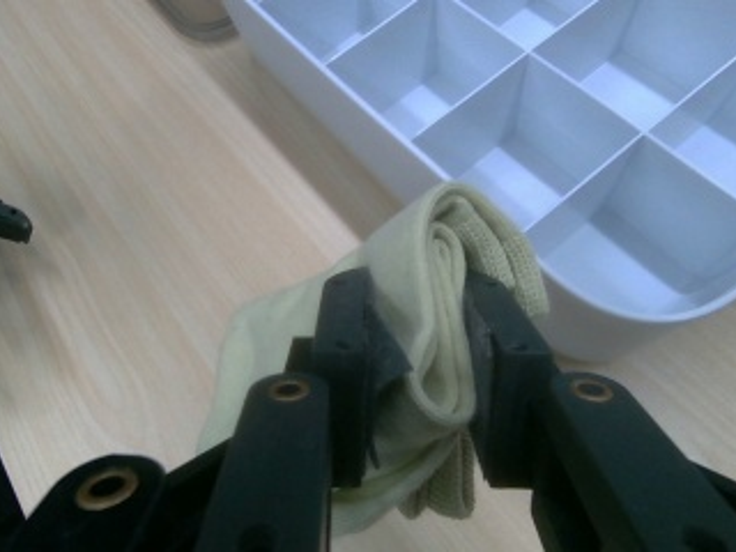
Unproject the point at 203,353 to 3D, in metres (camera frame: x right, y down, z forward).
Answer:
(-0.084, 0.039, 0.253)

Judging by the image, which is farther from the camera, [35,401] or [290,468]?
[35,401]

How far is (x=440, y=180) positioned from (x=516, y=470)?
120mm

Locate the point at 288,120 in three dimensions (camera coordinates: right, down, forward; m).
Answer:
(-0.047, -0.092, 0.297)

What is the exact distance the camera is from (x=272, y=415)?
0.063 m

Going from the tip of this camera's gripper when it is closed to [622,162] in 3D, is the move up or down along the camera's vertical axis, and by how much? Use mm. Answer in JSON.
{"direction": "up", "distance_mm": 54}

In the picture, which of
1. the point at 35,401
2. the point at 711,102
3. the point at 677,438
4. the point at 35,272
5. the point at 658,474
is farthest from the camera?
the point at 35,272

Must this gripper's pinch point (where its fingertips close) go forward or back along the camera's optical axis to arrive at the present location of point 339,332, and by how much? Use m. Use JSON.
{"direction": "back", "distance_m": 0.035}

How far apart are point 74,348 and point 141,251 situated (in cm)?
6.2

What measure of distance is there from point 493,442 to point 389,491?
0.024 m

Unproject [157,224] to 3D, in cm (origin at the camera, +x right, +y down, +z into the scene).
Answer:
(-12.1, -3.0, 28.6)

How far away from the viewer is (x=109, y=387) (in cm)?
25.5

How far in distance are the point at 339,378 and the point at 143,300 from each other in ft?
0.755

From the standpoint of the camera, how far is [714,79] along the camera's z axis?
0.208 meters

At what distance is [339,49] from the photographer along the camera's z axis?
12.08 inches

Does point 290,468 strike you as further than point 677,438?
No

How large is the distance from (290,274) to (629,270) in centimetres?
16.4

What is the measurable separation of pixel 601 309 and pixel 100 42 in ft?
1.211

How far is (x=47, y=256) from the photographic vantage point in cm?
29.0

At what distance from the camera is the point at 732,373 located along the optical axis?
0.692 ft

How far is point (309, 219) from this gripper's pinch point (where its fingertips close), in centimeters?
16.7

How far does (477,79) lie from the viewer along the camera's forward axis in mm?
263

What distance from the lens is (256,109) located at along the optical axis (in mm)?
304

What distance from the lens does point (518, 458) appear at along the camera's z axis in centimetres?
7.5

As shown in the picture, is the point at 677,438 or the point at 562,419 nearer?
the point at 562,419

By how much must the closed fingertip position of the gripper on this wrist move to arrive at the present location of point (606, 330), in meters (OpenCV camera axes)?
(0.073, 0.012, 0.057)

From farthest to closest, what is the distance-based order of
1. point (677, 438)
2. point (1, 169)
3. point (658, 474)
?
point (1, 169)
point (677, 438)
point (658, 474)
